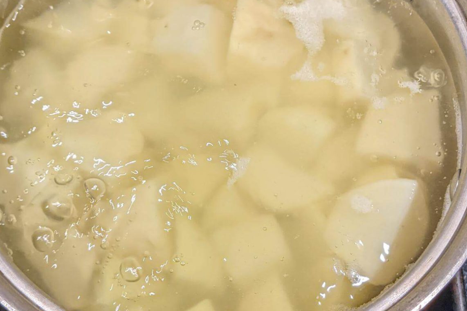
Prompt: Grasp planning: width of the cubed potato seen at (380, 227), in cm?
Response: About 4.3 centimeters

Prompt: What's the camera's distance to the cubed potato seen at (380, 227), in cm?
Response: About 35.1 centimeters

